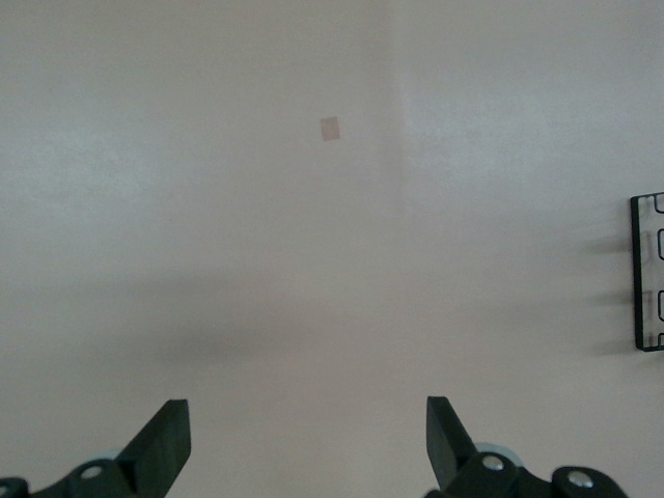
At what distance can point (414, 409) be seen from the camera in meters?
0.591

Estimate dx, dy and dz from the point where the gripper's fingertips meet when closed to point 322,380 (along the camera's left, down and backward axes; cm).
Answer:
(0.9, 12.2, -42.0)

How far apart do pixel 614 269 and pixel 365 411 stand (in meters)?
0.413

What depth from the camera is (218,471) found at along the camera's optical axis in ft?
1.969

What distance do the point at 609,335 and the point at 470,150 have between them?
1.115 ft

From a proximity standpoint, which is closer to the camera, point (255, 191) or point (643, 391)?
point (255, 191)

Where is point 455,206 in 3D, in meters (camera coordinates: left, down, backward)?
(-0.167, -0.064, -0.556)

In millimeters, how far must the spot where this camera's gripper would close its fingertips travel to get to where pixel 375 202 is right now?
417

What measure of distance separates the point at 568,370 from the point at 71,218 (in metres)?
0.743

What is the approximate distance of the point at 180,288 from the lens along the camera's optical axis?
56.6cm

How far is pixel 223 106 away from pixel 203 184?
107 mm

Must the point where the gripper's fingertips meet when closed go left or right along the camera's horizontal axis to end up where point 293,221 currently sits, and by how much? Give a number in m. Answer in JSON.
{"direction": "left", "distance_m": 0.048}

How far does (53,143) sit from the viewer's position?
539 mm

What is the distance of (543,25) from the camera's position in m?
0.528

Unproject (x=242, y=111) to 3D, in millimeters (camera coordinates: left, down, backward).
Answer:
(125, -190, -537)

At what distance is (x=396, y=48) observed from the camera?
0.529 metres

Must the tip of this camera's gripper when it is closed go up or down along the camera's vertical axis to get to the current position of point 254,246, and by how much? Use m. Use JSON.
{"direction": "up", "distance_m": 0.072}

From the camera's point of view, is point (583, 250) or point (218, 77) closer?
point (218, 77)

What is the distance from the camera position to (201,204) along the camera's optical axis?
0.552 metres

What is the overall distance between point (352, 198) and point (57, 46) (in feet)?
1.430

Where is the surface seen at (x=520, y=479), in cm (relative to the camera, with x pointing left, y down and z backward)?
(-4.6, 5.7, -10.0)

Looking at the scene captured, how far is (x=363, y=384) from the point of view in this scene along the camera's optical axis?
586 millimetres

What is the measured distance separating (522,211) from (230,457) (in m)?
0.555

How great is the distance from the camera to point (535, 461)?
604 millimetres
